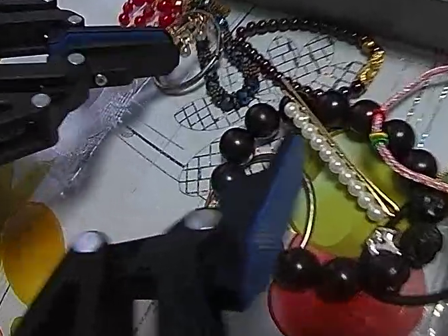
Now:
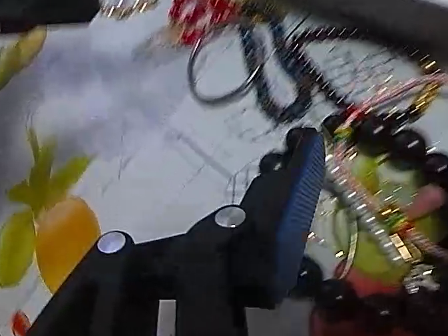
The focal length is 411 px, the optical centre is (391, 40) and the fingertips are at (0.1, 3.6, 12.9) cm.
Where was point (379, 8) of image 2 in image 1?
out of view
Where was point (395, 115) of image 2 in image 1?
[340, 90]
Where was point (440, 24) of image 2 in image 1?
[379, 6]
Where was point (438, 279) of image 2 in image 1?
[399, 244]
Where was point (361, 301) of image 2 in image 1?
[322, 267]
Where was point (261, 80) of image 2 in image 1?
[209, 74]
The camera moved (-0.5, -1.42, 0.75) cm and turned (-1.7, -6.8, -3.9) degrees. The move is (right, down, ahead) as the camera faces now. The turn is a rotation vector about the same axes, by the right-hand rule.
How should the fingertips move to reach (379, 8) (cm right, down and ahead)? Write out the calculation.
Match in image 1: out of view, so can't triangulate
Estimated depth ≈ 17.9 cm
Right of the camera = (x - centre x) * depth / focal length = (379 - 391) * 17.9 / 411 = -0.5 cm
Down from the camera = (y - centre y) * depth / focal length = (8 - 40) * 17.9 / 411 = -1.4 cm
From the fingertips = (right, down, depth) - fingertips = (-0.5, -1.4, 17.9) - (0.1, 3.6, 12.9) = (-0.6, -5.0, 5.0) cm
Between the fingers? no
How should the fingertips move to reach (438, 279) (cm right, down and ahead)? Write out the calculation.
Match in image 1: (399, 244)
Lens distortion: too large to triangulate
Estimated depth ≈ 11.7 cm
Right of the camera ≈ 1.5 cm
Down from the camera ≈ 7.8 cm
From the fingertips = (right, down, depth) - fingertips = (1.5, 7.8, 11.7) - (0.1, 3.6, 12.9) = (1.4, 4.2, -1.2) cm
Between the fingers? no
